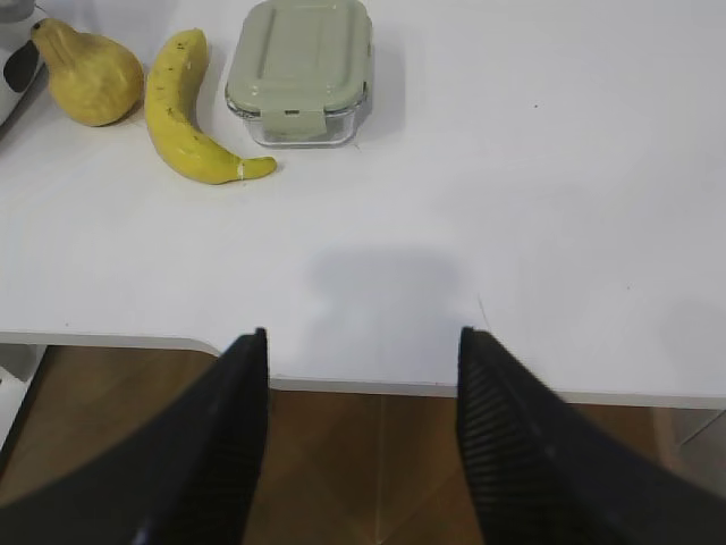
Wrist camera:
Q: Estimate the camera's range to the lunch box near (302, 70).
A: about 410 mm
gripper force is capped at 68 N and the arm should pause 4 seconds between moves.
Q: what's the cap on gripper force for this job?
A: the gripper force is capped at 68 N.
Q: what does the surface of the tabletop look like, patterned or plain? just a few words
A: plain, smooth white
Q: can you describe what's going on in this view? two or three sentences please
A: a white table has a yellow banana, a yellow pear-shaped item and a clear container with a pale green lid grouped near the top left. most of the tabletop is empty, and a brown floor shows below its front edge. two dark, blurry gripper fingers stick up from the bottom of the view.
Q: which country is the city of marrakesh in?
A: marrakesh is in morocco.
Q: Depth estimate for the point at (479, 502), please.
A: about 105 mm
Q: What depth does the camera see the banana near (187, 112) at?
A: about 450 mm
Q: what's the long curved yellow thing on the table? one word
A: banana
